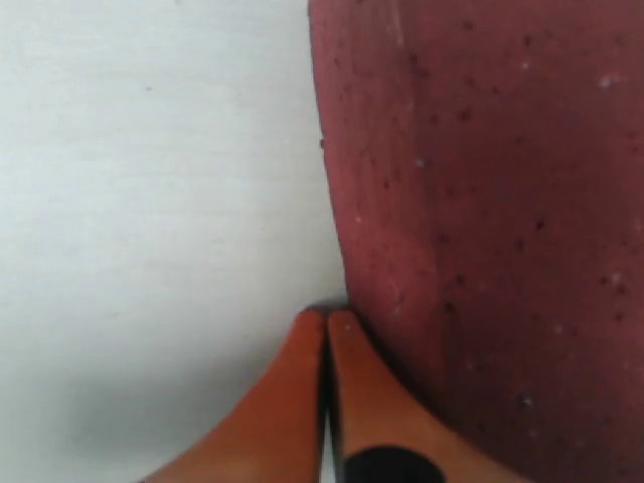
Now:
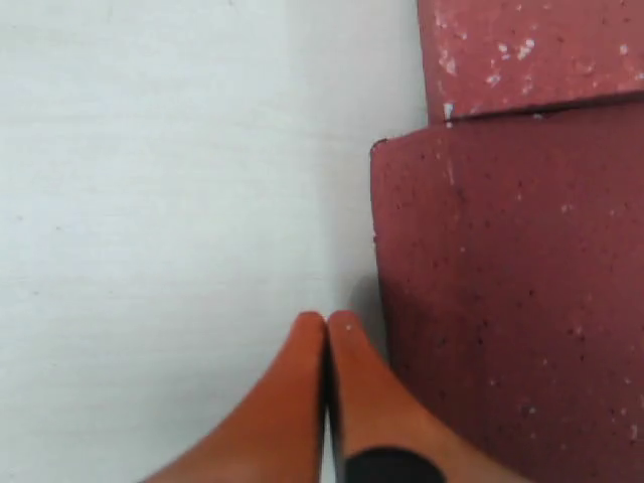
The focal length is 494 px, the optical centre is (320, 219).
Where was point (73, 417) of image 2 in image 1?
[189, 254]
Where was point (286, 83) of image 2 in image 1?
out of view
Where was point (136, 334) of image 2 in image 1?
[259, 160]
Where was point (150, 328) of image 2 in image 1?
[276, 154]
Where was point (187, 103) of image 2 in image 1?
out of view
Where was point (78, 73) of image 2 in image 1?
out of view
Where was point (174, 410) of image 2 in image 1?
[302, 255]
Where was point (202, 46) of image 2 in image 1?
out of view
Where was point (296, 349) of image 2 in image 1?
on the gripper
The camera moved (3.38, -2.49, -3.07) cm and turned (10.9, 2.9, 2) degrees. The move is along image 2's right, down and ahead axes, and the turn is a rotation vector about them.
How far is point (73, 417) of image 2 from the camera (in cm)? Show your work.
In image 1: (189, 254)
Lens distortion: small
Corrected for the turn = (189, 254) rotated by (-10.9, -2.9, -2) degrees = (160, 358)
Disparity in x = 160 - 73 = 87 px
Pixels from centre = 160 - 320 = -160 px
Depth = (focal length * move right - pixels from centre * move ahead) / disparity = (494 * 3.38 - (-160) * (-3.07)) / 87 = (1669.72 - 491.2) / 87 = 1178.52 / 87 = 13.5 cm
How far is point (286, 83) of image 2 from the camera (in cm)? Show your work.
In image 1: out of view, so can't triangulate
Depth by eye ~ 16.0 cm
